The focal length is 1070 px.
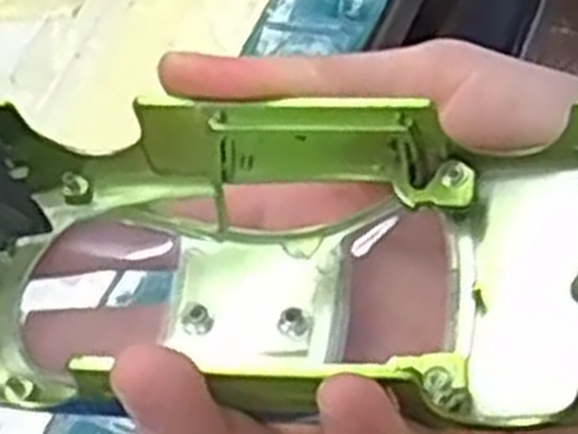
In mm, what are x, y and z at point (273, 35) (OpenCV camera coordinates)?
(-5, -62, 368)

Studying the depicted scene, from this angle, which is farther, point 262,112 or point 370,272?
point 370,272

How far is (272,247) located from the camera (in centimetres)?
20.8

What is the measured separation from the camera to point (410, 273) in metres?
0.208

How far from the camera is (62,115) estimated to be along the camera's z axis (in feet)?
1.150

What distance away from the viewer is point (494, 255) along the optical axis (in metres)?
0.193

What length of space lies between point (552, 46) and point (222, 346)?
57.1cm

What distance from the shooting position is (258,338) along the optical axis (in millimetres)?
201

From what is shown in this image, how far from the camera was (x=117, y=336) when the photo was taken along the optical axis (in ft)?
0.676

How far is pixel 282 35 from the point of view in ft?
1.205

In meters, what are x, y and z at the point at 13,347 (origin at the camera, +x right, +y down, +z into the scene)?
(-0.048, 0.023, 0.194)

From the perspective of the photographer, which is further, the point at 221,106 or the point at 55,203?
the point at 55,203

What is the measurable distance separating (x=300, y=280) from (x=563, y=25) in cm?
56.0

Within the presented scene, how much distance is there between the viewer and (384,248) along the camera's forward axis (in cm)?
21.1

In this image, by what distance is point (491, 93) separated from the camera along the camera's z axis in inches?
7.44

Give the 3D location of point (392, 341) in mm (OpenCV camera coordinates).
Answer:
(20, 24, 203)

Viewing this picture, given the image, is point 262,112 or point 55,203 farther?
point 55,203

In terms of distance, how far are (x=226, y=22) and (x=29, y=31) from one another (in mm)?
66

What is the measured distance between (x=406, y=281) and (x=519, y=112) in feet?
0.137

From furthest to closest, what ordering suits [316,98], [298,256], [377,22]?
[377,22]
[298,256]
[316,98]

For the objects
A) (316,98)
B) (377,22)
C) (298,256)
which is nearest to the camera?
(316,98)

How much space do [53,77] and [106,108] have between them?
0.023 metres
